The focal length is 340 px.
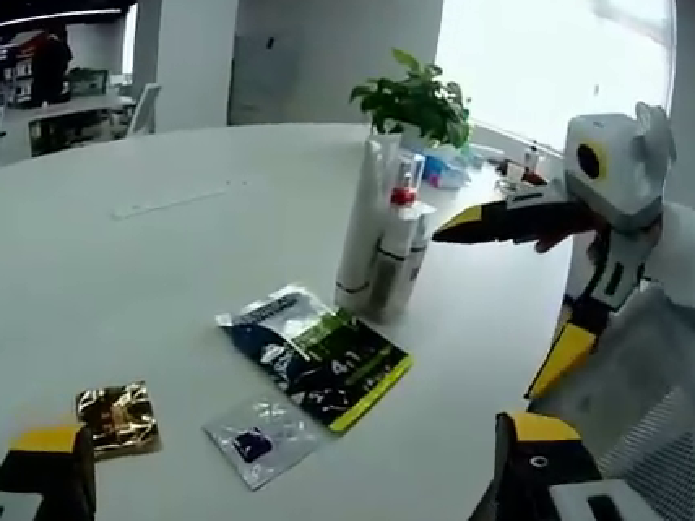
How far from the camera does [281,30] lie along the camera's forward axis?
286.8cm

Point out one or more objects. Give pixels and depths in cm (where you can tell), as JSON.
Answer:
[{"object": "red collar", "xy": [405, 195], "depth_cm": 34.4}, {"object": "gold sachet", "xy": [119, 417], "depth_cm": 19.7}, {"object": "small clear sachet", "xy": [260, 440]}, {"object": "grey mesh office chair", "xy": [653, 395]}, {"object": "tall white tube", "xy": [359, 221], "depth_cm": 31.3}, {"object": "white round table", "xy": [93, 281], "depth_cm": 31.7}]

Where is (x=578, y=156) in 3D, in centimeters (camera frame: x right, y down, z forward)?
(15.9, -6.8, 18.6)

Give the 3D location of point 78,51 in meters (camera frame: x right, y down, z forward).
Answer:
(-3.758, -3.162, 3.174)

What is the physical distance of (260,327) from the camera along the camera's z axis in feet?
1.042

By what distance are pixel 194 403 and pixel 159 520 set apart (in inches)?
3.98

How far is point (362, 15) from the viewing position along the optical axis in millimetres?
2402

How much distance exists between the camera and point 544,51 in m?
1.775

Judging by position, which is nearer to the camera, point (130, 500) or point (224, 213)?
point (130, 500)

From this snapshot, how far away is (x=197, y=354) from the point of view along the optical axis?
275mm

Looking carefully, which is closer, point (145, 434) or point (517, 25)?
point (145, 434)

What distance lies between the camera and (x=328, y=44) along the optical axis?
105.49 inches

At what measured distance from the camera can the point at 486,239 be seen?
0.868ft

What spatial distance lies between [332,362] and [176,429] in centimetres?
14.6

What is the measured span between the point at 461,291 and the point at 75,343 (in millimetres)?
464

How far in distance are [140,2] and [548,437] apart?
366.2 centimetres

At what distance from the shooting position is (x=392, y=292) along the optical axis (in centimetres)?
34.4

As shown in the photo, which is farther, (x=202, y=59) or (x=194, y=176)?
(x=202, y=59)
